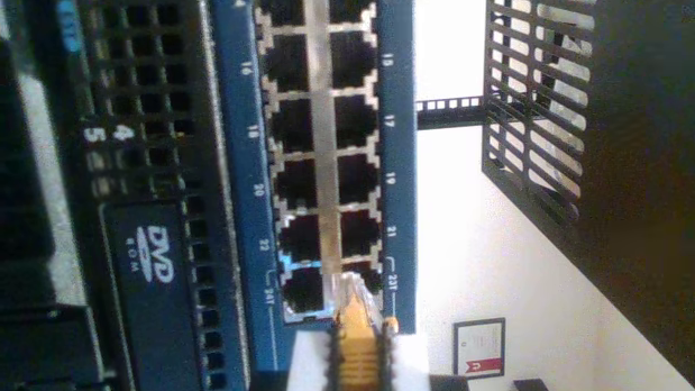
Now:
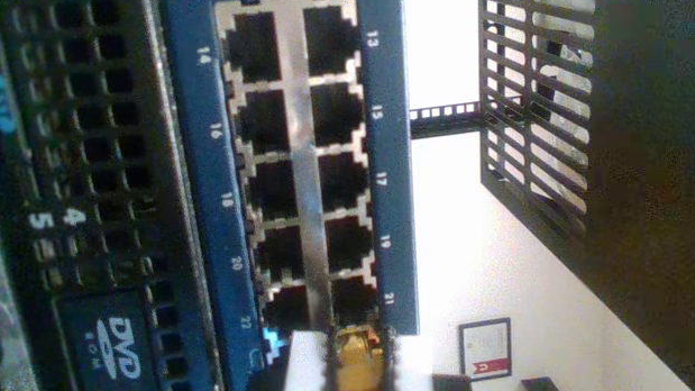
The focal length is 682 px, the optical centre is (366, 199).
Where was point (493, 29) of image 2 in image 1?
[500, 21]
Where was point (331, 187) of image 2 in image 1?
[344, 127]
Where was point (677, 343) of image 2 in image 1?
[659, 318]
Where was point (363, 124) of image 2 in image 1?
[375, 70]
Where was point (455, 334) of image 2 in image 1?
[450, 331]
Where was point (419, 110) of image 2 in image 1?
[425, 102]
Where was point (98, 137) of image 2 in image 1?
[147, 63]
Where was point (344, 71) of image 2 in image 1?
[360, 20]
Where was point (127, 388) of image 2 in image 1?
[160, 291]
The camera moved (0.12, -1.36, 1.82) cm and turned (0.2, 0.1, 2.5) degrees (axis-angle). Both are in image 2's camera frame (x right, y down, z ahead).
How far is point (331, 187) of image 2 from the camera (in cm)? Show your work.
Match in image 1: (344, 127)
Lens distortion: small
Without the rotation = (344, 127) rotated by (-0.2, -0.1, -2.5) degrees = (340, 130)
Parallax in y = 130 − 187 = -57 px
Pixels from centre = 130 − 199 = -69 px
Depth = (focal length × move down − pixels from centre × move ahead) ÷ parallax = (682 × (-1.36) − (-69) × 1.82) ÷ (-57) = (-927.52 − (-125.58)) ÷ (-57) = -801.94 ÷ (-57) = 14.1 cm
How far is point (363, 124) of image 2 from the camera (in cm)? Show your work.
Match in image 1: (375, 70)
Lens distortion: small
Without the rotation = (375, 70) rotated by (-0.2, -0.1, -2.5) degrees = (368, 72)
Parallax in y = 72 − 124 = -52 px
Pixels from centre = 72 − 199 = -127 px
Depth = (focal length × move down − pixels from centre × move ahead) ÷ parallax = (682 × (-1.36) − (-127) × 1.82) ÷ (-52) = (-927.52 − (-231.14)) ÷ (-52) = -696.38 ÷ (-52) = 13.4 cm
